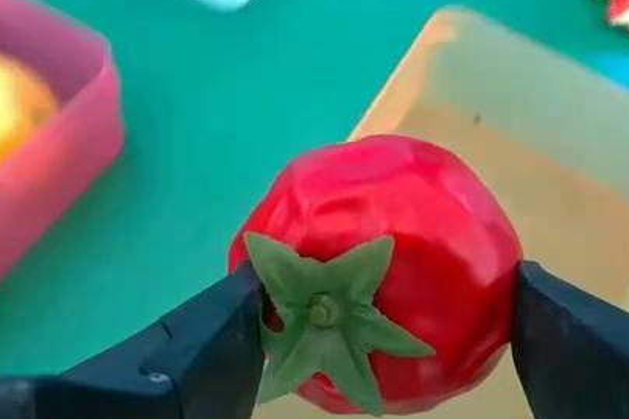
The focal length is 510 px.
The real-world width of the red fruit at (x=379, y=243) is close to 5 cm.
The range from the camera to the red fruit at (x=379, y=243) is 9 cm.
